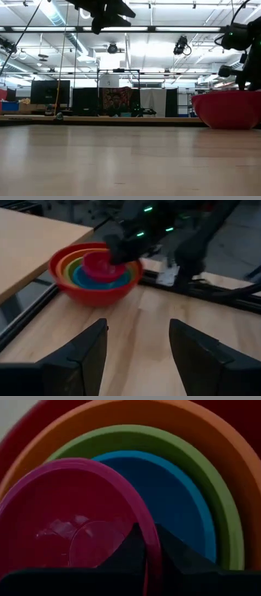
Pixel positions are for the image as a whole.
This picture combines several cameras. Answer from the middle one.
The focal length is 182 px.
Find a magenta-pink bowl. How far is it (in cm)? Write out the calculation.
Position in the image: (100, 265)
Endpoints: (86, 254), (118, 278)
Size in the image = √((118 − 86)² + (278 − 254)²) = 40 px
Physical size ≈ 11.1 cm
Depth = focal length × physical size / size in the image = 182 × 11.1 / 40 = 50.5 cm
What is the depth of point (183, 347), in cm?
8.8
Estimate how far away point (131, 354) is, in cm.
41.9
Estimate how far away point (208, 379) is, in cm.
6.8
